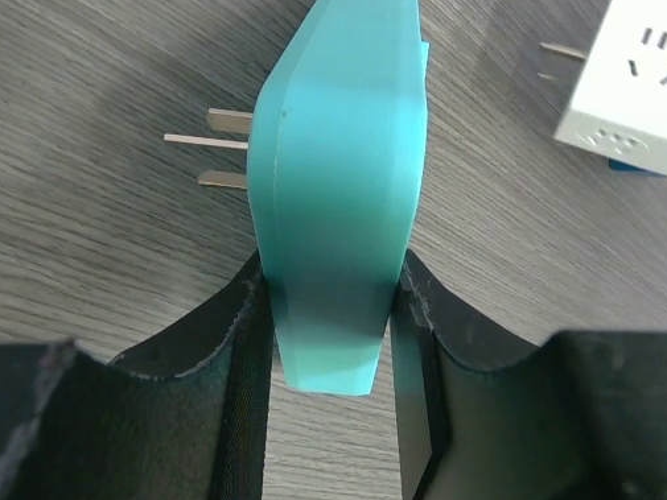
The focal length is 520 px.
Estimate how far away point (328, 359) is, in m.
0.15
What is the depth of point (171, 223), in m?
0.17
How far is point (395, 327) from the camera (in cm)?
12.6
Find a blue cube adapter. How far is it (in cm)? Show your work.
Location: (337, 145)
Endpoints: (246, 170), (419, 192)
Span in the image = √((419 - 246)² + (192 - 170)²) = 174 px
Physical span ≈ 3.0 cm
Depth = focal length × physical span / span in the image = 520 × 3.0 / 174 = 9.0 cm
